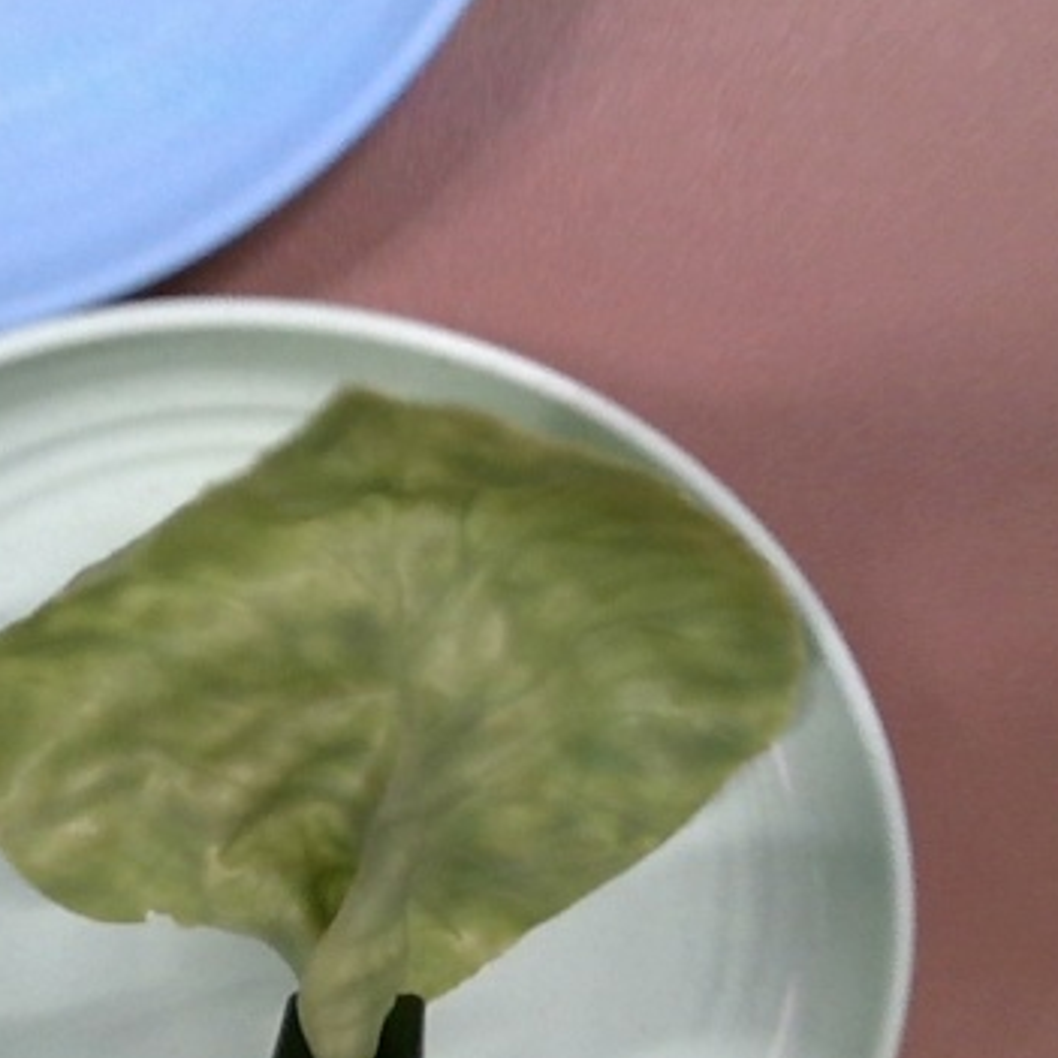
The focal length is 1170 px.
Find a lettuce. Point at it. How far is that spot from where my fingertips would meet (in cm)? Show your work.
Where the fingertips would meet: pixel (355, 1050), depth: about 16.4 cm
Lettuce: pixel (435, 664), depth: about 17.0 cm
Ahead = object depth - fingertip depth = 17.0 - 16.4 = 0.6 cm
Right of the fingertips: about 1.1 cm
Down from the fingertips: about -5.4 cm
Straight-line distance = sqrt(ahead^2 + right^2 + down^2) = sqrt(0.6^2 + 1.1^2 + (-5.4)^2) = 5.5 cm
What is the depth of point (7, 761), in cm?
16.7
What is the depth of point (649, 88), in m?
0.169
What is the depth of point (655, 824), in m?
0.176
